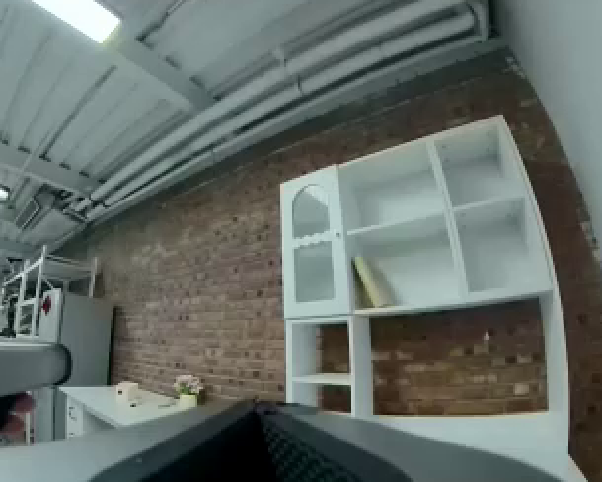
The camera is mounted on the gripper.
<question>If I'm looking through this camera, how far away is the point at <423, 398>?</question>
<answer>Maybe 3.8 feet.</answer>
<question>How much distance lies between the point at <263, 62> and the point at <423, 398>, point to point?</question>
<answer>I'd say 7.0 feet.</answer>
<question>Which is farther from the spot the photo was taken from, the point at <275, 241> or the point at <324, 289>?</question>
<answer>The farther one is the point at <275, 241>.</answer>
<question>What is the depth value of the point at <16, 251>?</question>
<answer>Looks like 12.7 feet.</answer>
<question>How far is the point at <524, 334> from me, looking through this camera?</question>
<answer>3.5 feet, roughly.</answer>
